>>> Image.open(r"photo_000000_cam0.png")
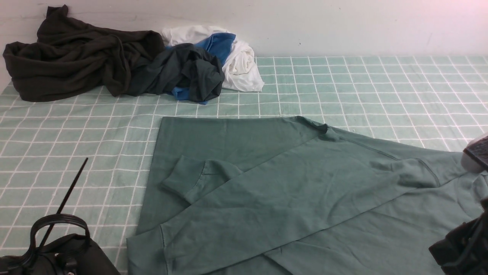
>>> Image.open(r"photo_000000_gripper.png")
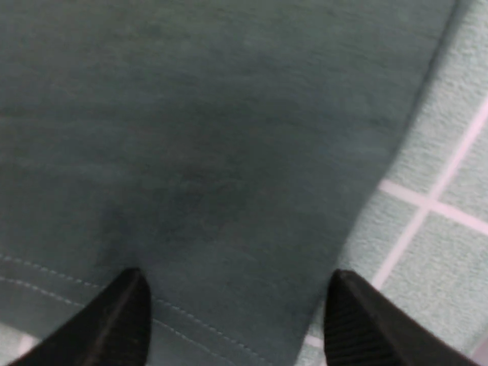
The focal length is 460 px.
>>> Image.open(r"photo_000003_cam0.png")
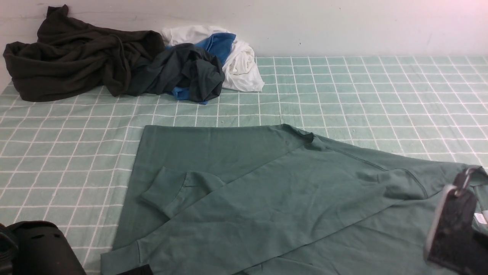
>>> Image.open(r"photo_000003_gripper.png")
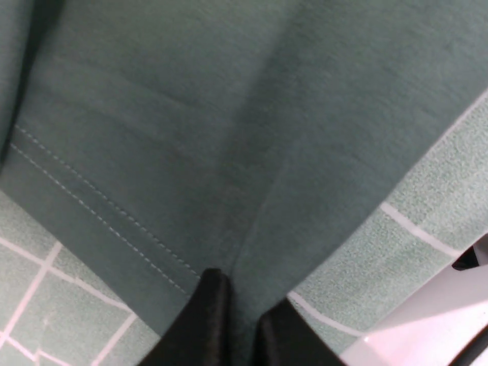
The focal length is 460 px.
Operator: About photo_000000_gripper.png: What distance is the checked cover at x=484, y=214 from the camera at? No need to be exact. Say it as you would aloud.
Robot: Eleven centimetres
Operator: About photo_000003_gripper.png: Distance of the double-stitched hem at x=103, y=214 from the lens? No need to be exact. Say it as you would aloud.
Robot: Fifteen centimetres
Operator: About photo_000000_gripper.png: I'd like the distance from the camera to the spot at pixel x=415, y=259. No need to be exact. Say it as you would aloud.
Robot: Twelve centimetres
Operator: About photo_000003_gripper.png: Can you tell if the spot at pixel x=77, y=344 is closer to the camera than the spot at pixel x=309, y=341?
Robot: No
